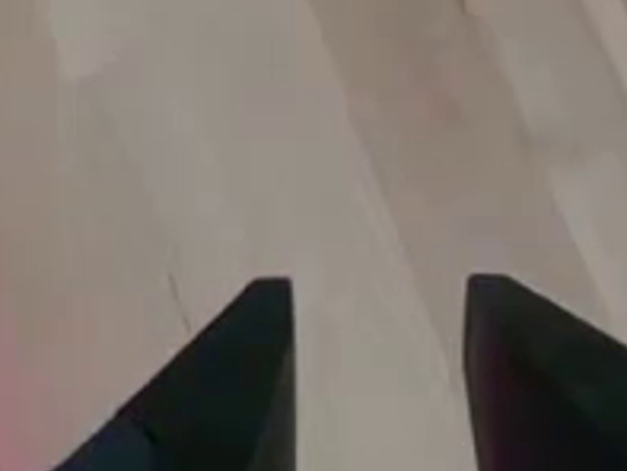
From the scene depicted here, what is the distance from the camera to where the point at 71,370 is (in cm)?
34.0

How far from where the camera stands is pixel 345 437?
0.311 meters

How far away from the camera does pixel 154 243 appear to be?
346mm

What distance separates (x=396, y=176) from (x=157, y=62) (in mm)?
100

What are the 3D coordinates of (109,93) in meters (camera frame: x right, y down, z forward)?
(-0.074, -0.051, 0.368)

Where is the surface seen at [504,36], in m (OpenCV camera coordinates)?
(0.062, -0.065, 0.334)

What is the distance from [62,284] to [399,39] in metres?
0.141

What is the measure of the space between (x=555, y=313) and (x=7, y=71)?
1.066 ft

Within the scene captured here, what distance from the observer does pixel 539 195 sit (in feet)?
1.038

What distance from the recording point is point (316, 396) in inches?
12.46

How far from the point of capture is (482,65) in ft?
1.093

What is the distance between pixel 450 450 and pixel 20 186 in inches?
6.93

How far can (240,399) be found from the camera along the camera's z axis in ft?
0.250

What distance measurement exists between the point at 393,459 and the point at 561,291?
7.0 centimetres

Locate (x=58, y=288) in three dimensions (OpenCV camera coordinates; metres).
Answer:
(-0.087, 0.017, 0.350)

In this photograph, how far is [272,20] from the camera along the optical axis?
35.8 cm

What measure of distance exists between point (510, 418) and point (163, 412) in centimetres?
3.3

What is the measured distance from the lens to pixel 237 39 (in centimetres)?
36.0
